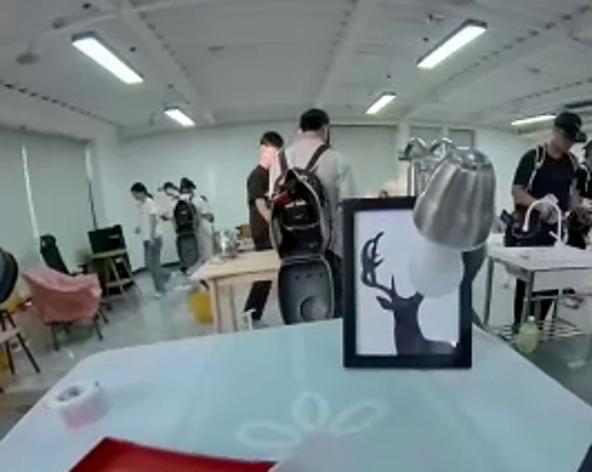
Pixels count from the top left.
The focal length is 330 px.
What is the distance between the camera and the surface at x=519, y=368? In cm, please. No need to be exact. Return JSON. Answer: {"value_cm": 30}
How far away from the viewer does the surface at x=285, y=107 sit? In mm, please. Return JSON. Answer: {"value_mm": 5511}
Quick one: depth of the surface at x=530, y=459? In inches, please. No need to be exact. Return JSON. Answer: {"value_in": 7}
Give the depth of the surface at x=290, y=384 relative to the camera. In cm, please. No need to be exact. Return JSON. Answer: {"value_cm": 35}
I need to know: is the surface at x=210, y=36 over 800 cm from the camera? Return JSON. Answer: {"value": false}
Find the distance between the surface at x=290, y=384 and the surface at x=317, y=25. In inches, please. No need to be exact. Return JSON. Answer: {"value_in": 145}
